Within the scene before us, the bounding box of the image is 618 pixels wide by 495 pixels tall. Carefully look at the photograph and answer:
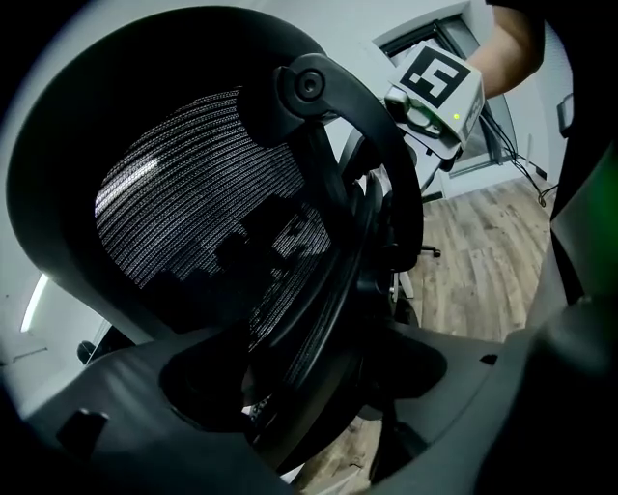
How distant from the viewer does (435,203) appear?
54.79 inches

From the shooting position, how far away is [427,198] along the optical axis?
1470mm

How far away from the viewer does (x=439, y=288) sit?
0.862 metres

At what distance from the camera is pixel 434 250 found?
1.069 metres

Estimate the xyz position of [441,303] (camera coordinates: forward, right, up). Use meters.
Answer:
(0.790, 0.936, -0.390)

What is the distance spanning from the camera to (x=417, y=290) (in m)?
1.003

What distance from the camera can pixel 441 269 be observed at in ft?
3.067

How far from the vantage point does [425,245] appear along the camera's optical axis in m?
1.196

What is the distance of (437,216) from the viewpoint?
4.159 feet

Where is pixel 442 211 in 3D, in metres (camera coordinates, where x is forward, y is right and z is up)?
(1.250, 1.459, 0.407)

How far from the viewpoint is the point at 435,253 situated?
3.466 ft

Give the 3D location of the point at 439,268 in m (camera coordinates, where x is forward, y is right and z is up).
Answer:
(0.952, 1.059, -0.163)
